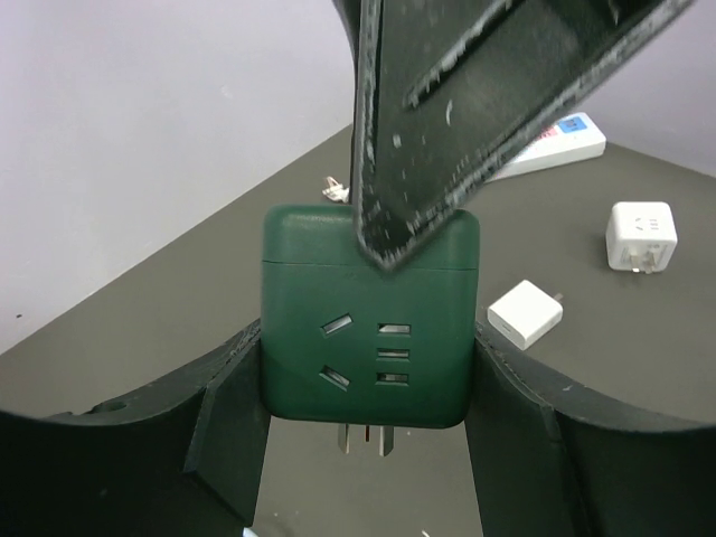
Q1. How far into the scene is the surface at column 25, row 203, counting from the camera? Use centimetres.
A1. I'd say 57.2 centimetres.

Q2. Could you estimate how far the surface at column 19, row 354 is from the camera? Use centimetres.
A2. Close to 63.7 centimetres.

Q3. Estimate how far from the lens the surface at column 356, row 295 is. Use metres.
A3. I'd estimate 0.106 metres.

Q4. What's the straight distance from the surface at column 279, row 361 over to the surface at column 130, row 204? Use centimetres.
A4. Around 65.5 centimetres, point to point.

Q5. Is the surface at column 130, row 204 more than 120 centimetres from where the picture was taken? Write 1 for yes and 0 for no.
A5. 0

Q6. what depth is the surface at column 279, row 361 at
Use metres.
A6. Estimated at 0.110 metres.

